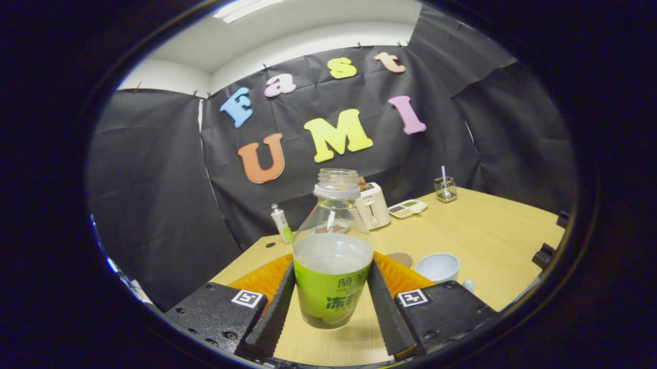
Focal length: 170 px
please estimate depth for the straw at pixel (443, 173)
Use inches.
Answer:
That's 24.7 inches.
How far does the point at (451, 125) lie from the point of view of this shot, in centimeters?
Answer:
Depth: 79.8 centimeters.
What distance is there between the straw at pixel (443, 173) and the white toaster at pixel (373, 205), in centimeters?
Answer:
Just about 39.1 centimeters.
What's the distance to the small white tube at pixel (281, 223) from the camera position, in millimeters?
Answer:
683 millimeters from the camera.
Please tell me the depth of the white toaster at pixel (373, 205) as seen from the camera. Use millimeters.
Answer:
It's roughly 573 millimeters from the lens.
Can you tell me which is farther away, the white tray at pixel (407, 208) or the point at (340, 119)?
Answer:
Looks like the point at (340, 119).
